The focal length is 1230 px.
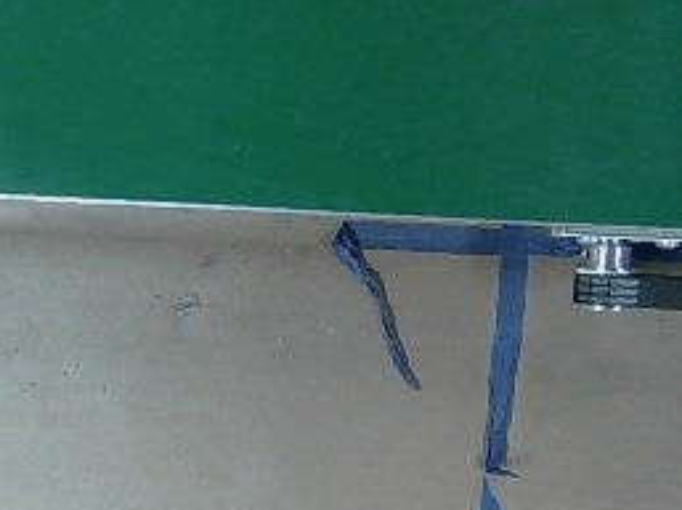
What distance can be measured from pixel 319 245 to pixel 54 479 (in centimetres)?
13.2

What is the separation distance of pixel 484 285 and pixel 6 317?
0.176 metres

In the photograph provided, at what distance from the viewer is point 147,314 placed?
45.1cm

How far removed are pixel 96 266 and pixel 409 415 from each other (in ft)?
0.418

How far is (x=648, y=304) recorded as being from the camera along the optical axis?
0.402 metres

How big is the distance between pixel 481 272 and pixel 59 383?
16.1 cm

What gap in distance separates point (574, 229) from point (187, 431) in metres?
0.164

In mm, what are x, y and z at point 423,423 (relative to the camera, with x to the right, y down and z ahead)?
(30, 62, 453)

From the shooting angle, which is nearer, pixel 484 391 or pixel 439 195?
pixel 439 195

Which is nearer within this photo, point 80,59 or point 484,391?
point 80,59

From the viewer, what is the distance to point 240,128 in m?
0.378

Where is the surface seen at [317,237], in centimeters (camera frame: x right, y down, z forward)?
(-0.9, -0.6, 45.0)

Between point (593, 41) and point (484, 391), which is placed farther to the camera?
point (484, 391)

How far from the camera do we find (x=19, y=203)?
451 mm

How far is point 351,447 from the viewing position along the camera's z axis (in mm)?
453

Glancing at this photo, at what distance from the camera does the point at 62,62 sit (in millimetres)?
378

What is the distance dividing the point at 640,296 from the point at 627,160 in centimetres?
4.8

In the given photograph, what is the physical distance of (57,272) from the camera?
451 millimetres

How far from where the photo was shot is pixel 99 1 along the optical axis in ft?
1.238

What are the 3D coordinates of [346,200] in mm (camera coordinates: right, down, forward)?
(2, -16, 378)

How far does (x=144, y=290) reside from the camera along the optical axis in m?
0.451
